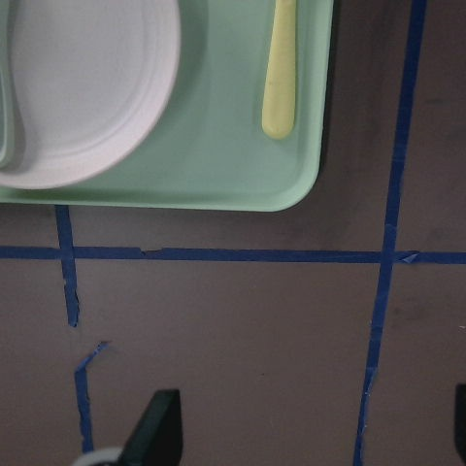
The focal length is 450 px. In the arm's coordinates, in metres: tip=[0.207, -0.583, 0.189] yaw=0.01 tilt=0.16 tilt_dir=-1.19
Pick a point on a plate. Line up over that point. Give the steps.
Plate: at (95, 62)
Spot straight below the gripper: (284, 249)
Gap right in the image ≈ -0.121 m
Gap up in the image ≈ 0.135 m
Image right, in the arm's axes = (cos(yaw), sin(yaw)) = (cos(0.01), sin(0.01)) = (1.000, 0.010)
Image up, in the arm's axes = (-sin(yaw), cos(yaw)) = (-0.010, 1.000)
Move = gap right × image right + gap up × image up = -0.121 × (1.000, 0.010) + 0.135 × (-0.010, 1.000) = (-0.122, 0.134) m
New position = tip + move = (0.207, -0.583) + (-0.122, 0.134) = (0.085, -0.449) m
Distance to move = √((-0.122)² + 0.134²) = 0.181 m
Lined up before the move (within 0.02 m)? 0.181 ≥ 0.02, so no
